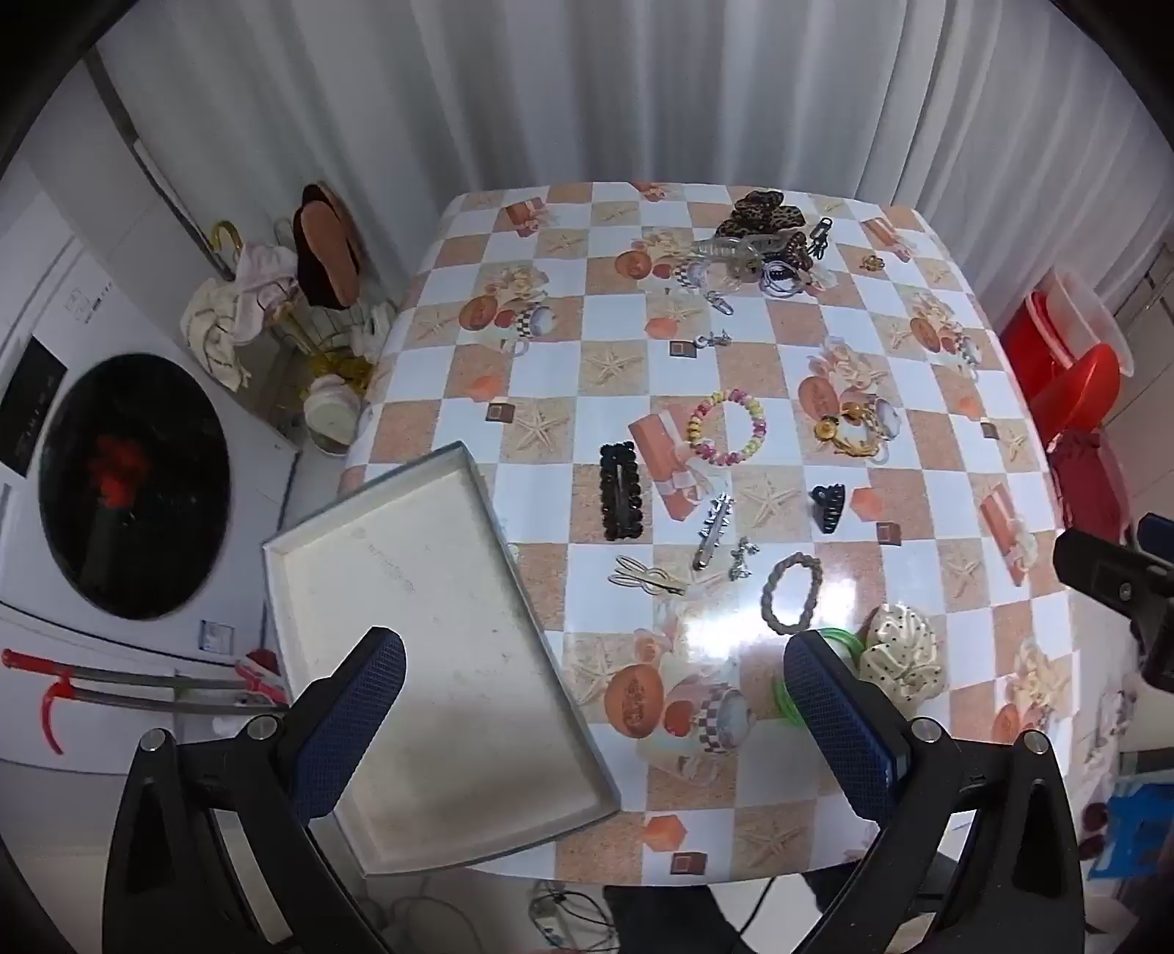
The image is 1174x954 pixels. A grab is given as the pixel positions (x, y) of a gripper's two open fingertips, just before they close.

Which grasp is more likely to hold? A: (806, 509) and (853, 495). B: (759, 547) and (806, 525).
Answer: A

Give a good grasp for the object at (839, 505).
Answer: [[803, 512], [855, 492]]

